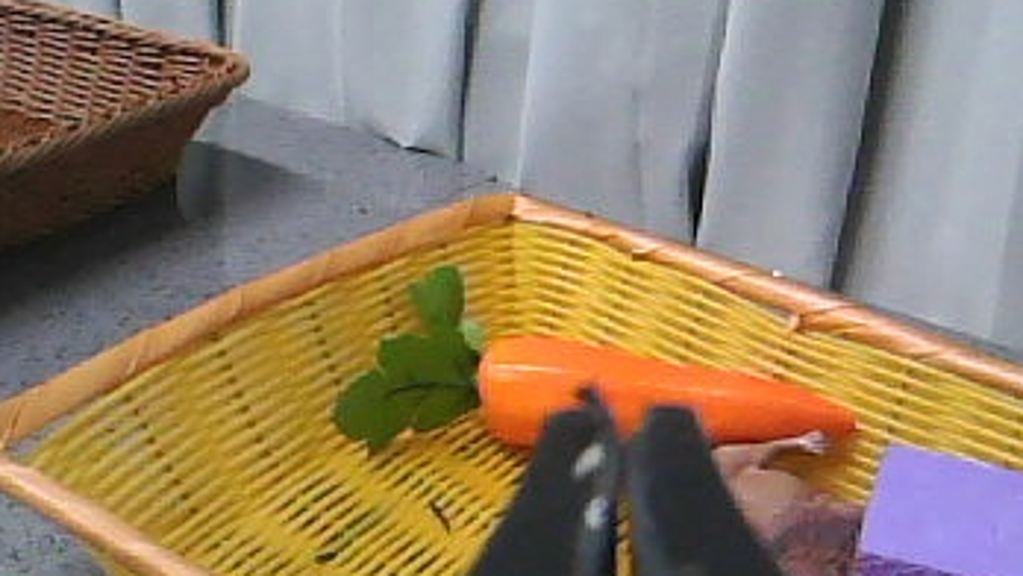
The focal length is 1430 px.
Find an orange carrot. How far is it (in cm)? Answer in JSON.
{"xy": [533, 374], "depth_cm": 53.5}
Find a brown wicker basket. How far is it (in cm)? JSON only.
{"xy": [16, 154], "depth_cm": 60.4}
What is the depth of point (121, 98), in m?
0.783
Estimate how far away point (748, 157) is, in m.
0.748
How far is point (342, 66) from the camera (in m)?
0.868
